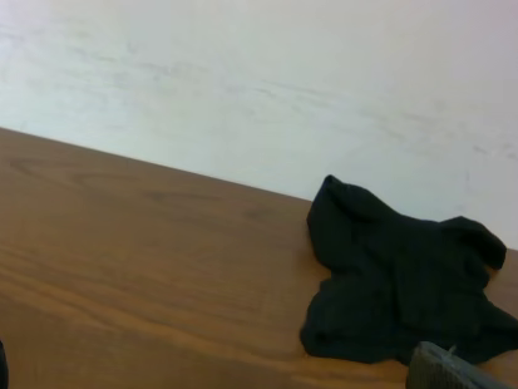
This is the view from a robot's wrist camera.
<question>Give me the side offset to the black garment seen at (401, 296), measured from the fingertips. Give it in inches.</question>
<answer>Right 7.2in</answer>
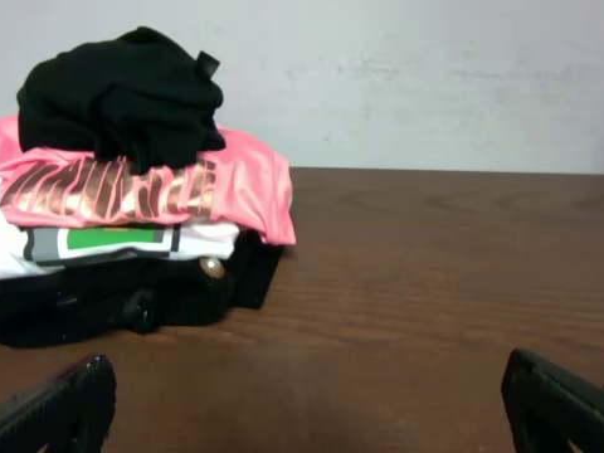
<question>Give me the side offset to the black garment seen at (123, 98), measured from the fingertips. Give it in inches.</question>
<answer>Left 5.1in</answer>
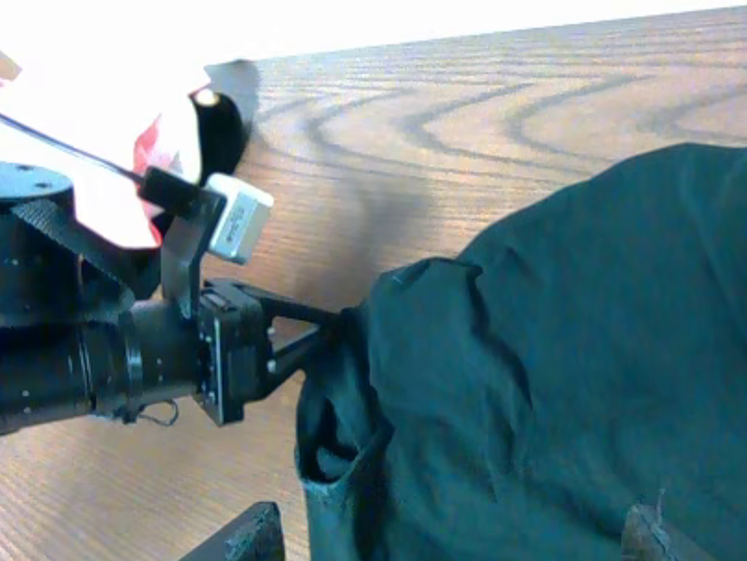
<question>Give me the side offset to the dark fabric seen at (575, 373), measured from the fingertips. Give it in inches.</question>
<answer>Right 2.6in</answer>
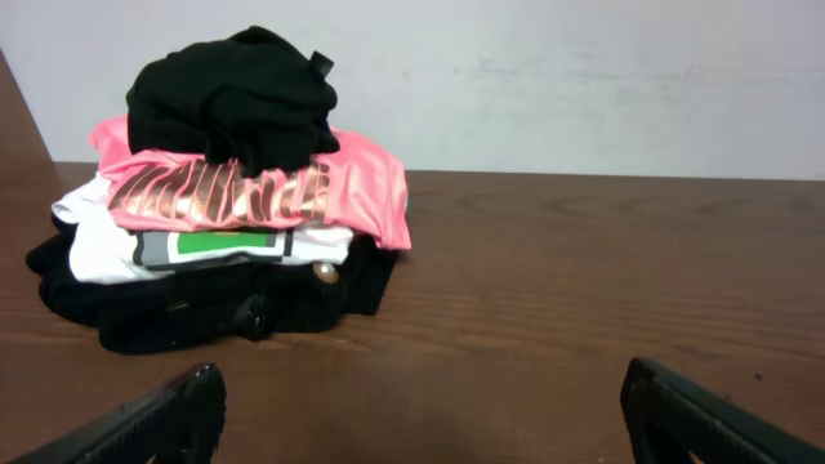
<question>Give me the side offset to the black garment seen at (230, 101), measured from the fingertips. Give it in inches.</question>
<answer>Left 5.1in</answer>
